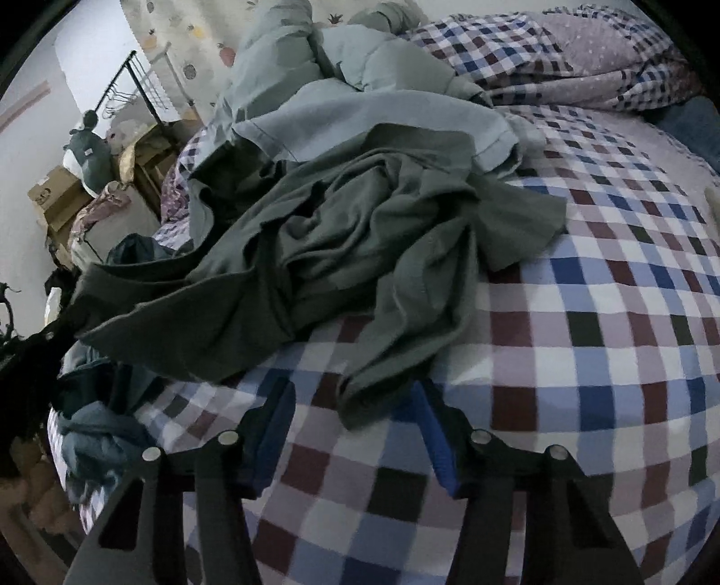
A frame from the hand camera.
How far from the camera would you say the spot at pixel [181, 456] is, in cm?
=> 6.3
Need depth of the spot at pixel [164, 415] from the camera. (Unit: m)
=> 0.185
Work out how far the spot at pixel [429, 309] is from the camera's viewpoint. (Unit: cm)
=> 13.7
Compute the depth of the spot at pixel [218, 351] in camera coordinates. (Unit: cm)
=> 17.8
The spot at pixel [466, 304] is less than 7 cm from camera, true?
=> No
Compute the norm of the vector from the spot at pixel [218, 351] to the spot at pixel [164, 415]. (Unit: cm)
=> 9.2
